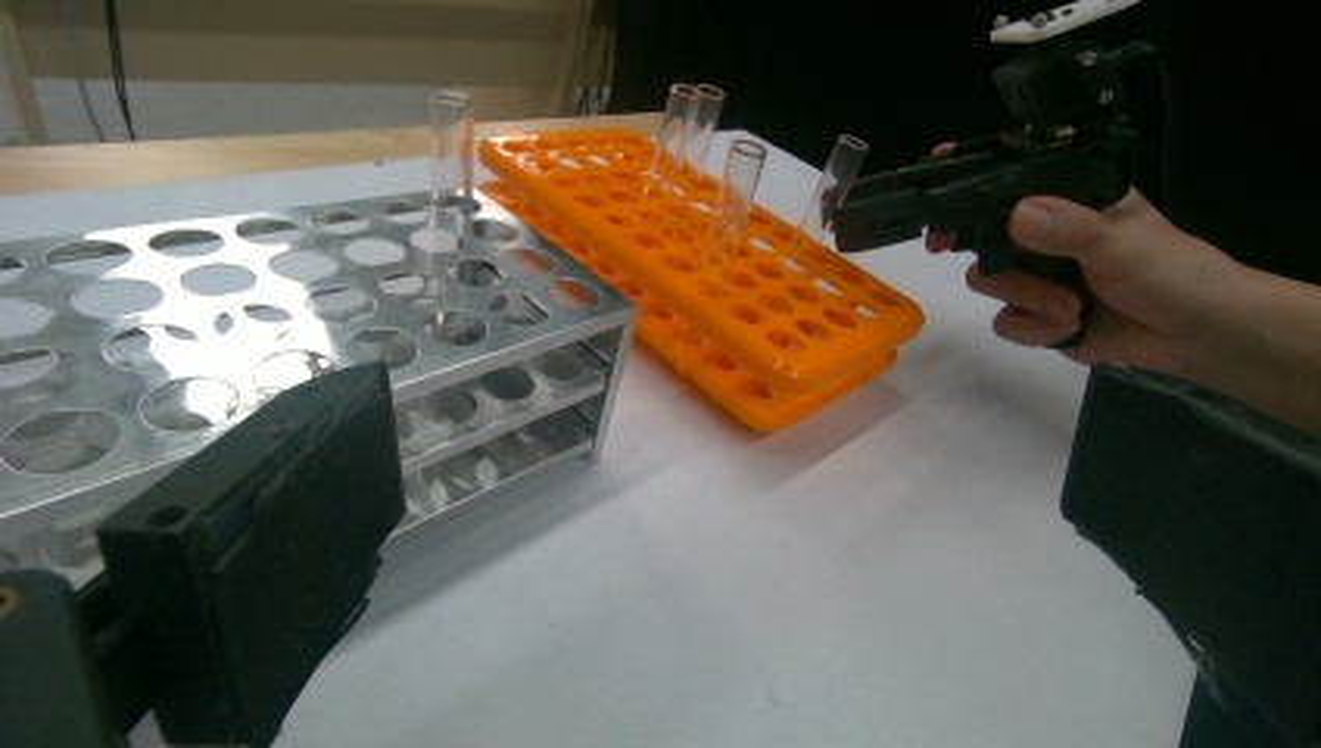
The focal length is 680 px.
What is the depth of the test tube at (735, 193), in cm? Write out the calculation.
True size ~ 5.7 cm
Opposite edges: (716, 268), (750, 141)
Size in the image = sqrt((750 - 716)**2 + (268 - 141)**2) = 131 px
Distance from the camera = focal length * true size / size in the image = 680 * 5.7 / 131 = 29.6 cm
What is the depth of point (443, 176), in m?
0.255
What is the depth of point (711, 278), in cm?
31.7
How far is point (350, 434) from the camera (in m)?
0.074
